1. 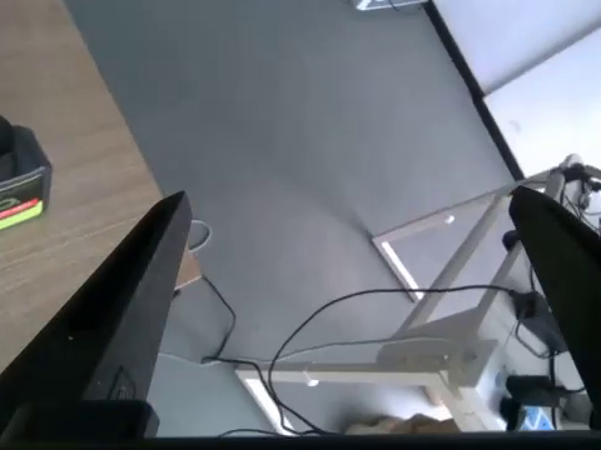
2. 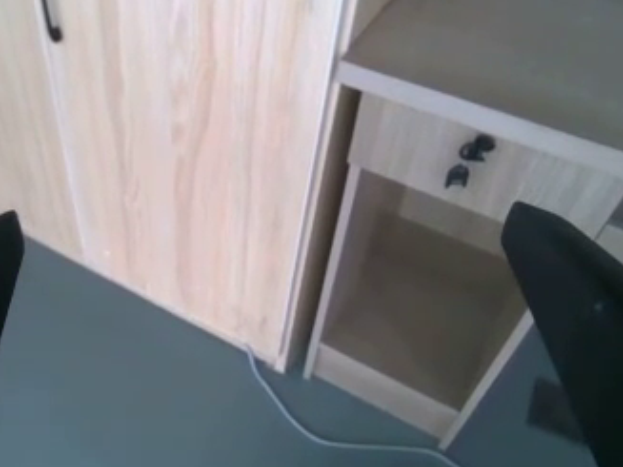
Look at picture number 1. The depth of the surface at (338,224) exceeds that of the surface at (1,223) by 129.6cm.
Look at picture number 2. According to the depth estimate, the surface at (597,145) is 57.0cm from the camera.
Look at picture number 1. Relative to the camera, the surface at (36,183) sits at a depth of 30.8cm.
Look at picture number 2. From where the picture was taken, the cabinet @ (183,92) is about 69.5cm away.
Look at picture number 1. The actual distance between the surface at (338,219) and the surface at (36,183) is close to 136.9cm.
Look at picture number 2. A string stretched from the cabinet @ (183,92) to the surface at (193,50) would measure 5.5cm.
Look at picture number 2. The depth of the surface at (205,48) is 65.0cm.
